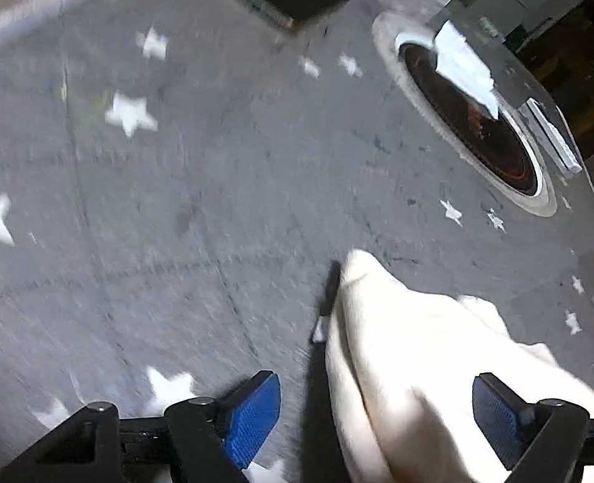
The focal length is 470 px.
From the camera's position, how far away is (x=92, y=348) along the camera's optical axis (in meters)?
0.143

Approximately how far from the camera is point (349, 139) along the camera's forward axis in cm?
30.4

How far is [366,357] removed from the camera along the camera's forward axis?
17.4cm

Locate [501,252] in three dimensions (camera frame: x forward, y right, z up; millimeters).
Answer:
(348, 164, -8)

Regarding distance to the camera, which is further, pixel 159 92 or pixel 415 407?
pixel 159 92

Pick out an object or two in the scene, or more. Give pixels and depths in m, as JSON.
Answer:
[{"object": "grey star-print tablecloth", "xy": [123, 203], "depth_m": 0.181}, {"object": "cream-white garment", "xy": [411, 379], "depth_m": 0.172}, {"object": "round built-in cooktop", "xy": [468, 122], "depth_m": 0.489}]

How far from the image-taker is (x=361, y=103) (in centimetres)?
34.4

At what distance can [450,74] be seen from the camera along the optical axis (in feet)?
1.773

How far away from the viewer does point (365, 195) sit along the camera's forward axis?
0.909ft

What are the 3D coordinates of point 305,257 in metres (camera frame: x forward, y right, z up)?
(0.222, 0.004, -0.008)

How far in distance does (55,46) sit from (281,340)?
0.608 feet

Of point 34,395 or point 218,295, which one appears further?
point 218,295

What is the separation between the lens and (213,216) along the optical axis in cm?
20.4

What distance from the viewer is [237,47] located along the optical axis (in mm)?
290

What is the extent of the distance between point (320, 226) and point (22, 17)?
205 millimetres

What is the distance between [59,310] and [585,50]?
15.702 feet

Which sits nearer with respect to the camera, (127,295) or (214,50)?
(127,295)

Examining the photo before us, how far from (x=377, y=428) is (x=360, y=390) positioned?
0.057 feet
